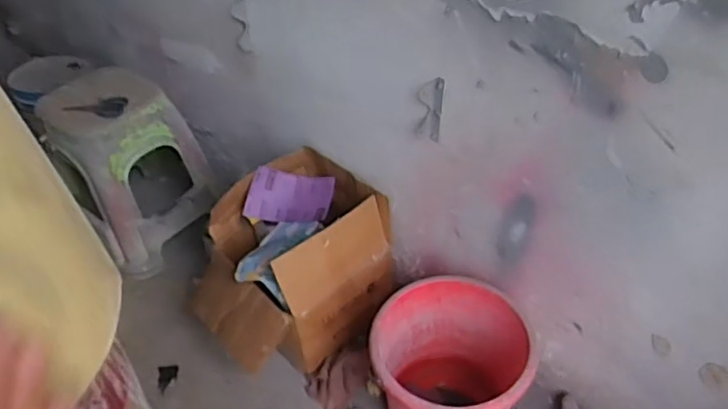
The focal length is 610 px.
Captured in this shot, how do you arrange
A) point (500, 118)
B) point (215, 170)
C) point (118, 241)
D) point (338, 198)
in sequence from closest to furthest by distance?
point (500, 118) < point (338, 198) < point (118, 241) < point (215, 170)

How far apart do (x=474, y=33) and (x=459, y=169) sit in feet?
1.086

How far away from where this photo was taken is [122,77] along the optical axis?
1.895 meters

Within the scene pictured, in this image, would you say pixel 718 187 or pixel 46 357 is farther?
pixel 718 187

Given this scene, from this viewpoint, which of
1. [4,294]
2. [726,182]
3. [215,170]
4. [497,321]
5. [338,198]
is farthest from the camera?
[215,170]

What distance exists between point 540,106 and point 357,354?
0.836m

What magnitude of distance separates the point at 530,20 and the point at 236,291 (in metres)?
0.999

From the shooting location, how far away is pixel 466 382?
5.827 ft

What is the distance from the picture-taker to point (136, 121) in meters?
1.800

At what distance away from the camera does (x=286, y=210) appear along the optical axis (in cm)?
171.2

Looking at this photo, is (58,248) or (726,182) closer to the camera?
(58,248)

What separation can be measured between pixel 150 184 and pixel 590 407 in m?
1.728

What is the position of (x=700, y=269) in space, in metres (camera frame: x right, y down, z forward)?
(0.627, 0.122, 1.073)

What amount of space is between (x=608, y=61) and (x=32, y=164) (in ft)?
3.101

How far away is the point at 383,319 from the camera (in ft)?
4.807

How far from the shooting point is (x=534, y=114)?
1.210 metres

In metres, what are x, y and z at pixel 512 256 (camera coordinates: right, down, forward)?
(0.357, 0.124, 1.437)

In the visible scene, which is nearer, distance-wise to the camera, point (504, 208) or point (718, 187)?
point (718, 187)

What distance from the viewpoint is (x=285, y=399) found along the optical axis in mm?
1633

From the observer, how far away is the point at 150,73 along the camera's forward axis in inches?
92.43

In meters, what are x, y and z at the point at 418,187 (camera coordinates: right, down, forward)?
(0.143, -0.045, 1.587)

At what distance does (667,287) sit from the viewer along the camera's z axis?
115.0cm

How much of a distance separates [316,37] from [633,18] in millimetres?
874
